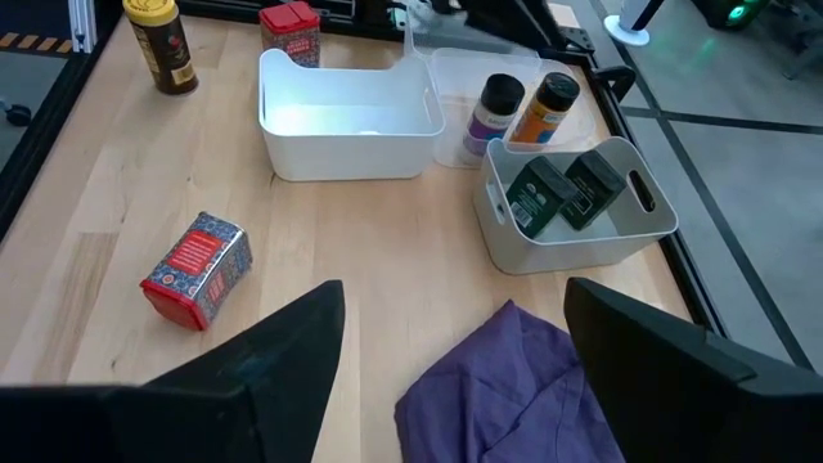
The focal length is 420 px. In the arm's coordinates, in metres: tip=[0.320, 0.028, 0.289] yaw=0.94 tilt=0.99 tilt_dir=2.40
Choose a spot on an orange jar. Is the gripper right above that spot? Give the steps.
Orange jar: pixel (552, 106)
Spot straight below the gripper: (365, 453)
Error right in the picture ≈ 0.189 m
Error up in the picture ≈ 0.355 m
Picture right, in the arm's axes = (cos(yaw), sin(yaw)) = (cos(0.94), sin(0.94)) = (0.590, 0.808)
Picture up, in the arm's axes = (-sin(yaw), cos(yaw)) = (-0.808, 0.590)
Move = error right × picture right + error up × picture up = 0.189 × (0.590, 0.808) + 0.355 × (-0.808, 0.590) = (-0.175, 0.362) m
New position = tip + move = (0.320, 0.028) + (-0.175, 0.362) = (0.145, 0.390) m
Distance to move = √((-0.175)² + 0.362²) = 0.402 m
Lined up (within 0.02 m)? 0.402 ≥ 0.02, so no
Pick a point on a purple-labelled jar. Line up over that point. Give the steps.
Purple-labelled jar: pixel (494, 108)
Spot straight below the gripper: (365, 453)
Error right in the picture ≈ 0.116 m
Error up in the picture ≈ 0.333 m
Picture right, in the arm's axes = (cos(yaw), sin(yaw)) = (cos(0.94), sin(0.94)) = (0.590, 0.808)
Picture up, in the arm's axes = (-sin(yaw), cos(yaw)) = (-0.808, 0.590)
Move = error right × picture right + error up × picture up = 0.116 × (0.590, 0.808) + 0.333 × (-0.808, 0.590) = (-0.201, 0.290) m
New position = tip + move = (0.320, 0.028) + (-0.201, 0.290) = (0.119, 0.318) m
Distance to move = √((-0.201)² + 0.290²) = 0.353 m
Lined up already (within 0.02 m)? 0.353 ≥ 0.02, so no
